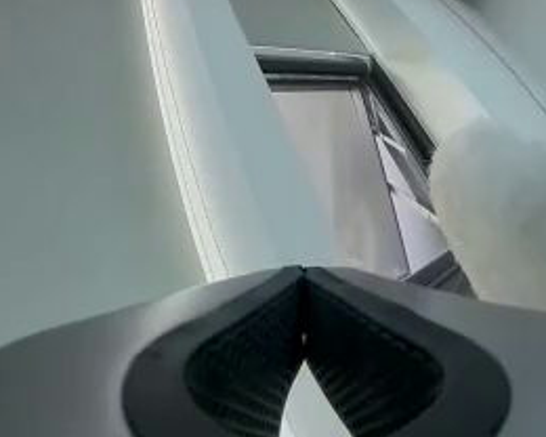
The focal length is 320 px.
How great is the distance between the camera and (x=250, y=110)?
430 mm

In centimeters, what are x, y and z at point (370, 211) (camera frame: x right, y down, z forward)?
(37.2, -1.8, 120.0)

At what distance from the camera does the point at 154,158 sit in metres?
0.547

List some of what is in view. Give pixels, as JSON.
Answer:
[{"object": "duster", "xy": [519, 211]}]

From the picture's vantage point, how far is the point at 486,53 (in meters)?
1.130

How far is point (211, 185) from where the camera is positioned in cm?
46.2

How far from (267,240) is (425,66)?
0.913m

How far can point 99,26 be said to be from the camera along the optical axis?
584mm

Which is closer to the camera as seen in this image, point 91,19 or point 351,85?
point 91,19

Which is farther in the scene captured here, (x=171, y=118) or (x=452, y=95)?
(x=452, y=95)

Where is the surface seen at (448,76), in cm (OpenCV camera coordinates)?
(56.9, -42.9, 85.3)

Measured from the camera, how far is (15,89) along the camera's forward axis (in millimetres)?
470

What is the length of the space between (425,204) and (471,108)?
0.361m

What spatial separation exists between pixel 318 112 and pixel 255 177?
0.915m

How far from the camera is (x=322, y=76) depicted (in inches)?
39.19

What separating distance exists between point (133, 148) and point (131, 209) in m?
0.114

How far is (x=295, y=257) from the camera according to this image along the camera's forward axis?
372mm

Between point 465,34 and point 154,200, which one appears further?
point 465,34
